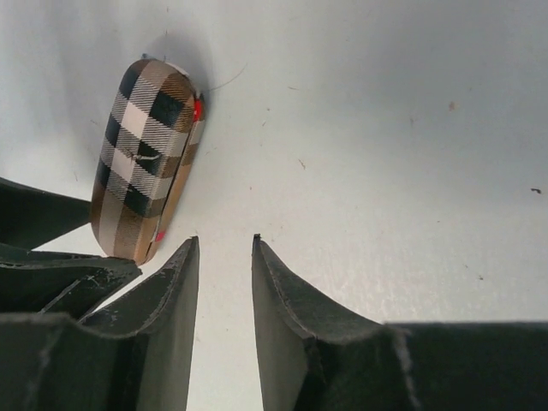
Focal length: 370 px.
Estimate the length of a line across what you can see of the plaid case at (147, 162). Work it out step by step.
Actual size ~ 6.1 cm
Opposite edges: (102, 148), (188, 175)
Size in pixels = sqrt((188 - 102)**2 + (175 - 148)**2) = 90 px
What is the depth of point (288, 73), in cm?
20.1
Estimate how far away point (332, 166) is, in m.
0.196
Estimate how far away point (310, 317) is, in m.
0.076
